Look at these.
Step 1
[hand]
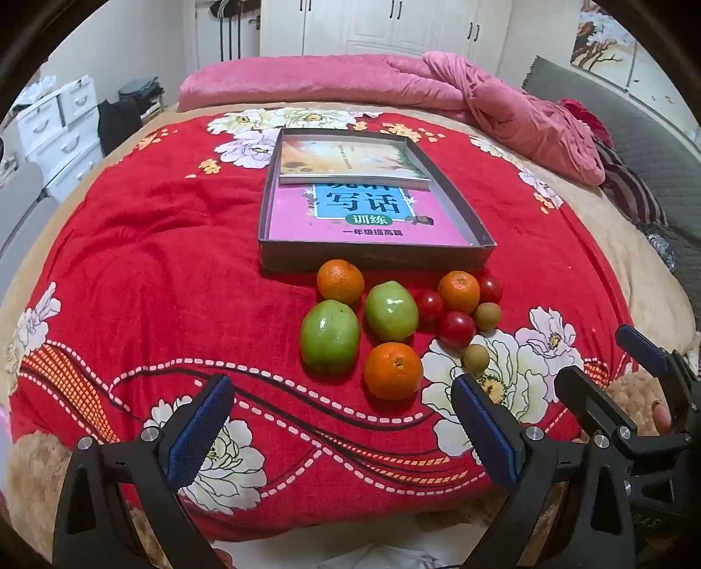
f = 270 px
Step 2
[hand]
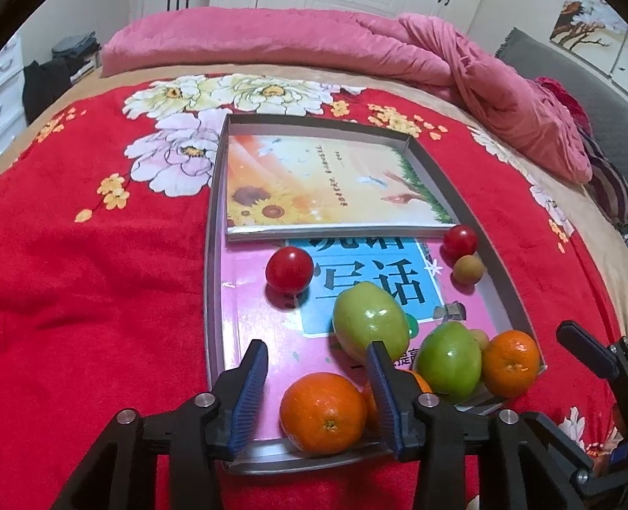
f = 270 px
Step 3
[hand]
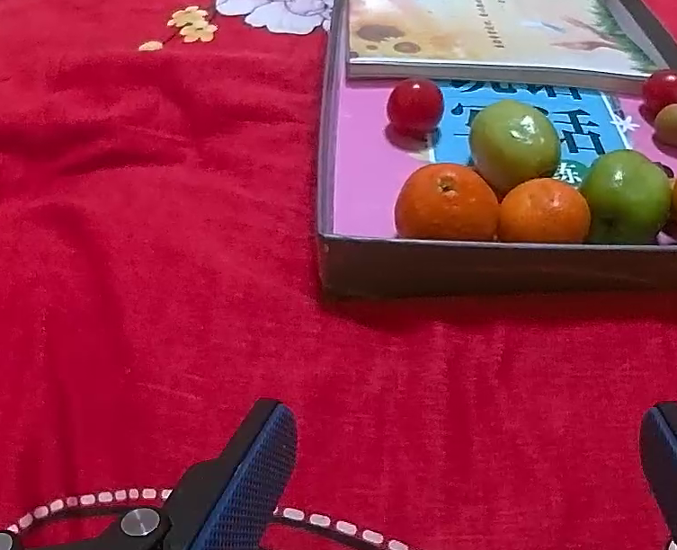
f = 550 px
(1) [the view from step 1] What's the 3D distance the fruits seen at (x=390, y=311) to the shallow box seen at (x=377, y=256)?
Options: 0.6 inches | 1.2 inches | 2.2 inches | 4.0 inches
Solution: 2.2 inches
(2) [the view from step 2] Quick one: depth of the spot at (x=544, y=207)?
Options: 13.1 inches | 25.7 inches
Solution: 13.1 inches
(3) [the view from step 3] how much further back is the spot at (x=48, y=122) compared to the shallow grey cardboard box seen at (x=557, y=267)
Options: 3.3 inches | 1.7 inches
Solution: 3.3 inches
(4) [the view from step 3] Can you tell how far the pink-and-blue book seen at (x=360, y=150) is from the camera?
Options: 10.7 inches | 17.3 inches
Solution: 10.7 inches
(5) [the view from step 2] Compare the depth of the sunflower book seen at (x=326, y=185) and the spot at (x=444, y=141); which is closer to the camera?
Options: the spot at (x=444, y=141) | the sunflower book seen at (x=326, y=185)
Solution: the sunflower book seen at (x=326, y=185)
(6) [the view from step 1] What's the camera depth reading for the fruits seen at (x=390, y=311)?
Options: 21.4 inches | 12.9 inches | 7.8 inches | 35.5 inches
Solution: 7.8 inches
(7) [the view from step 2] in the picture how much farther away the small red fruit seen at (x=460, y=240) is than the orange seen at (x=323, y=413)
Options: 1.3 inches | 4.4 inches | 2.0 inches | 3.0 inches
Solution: 4.4 inches
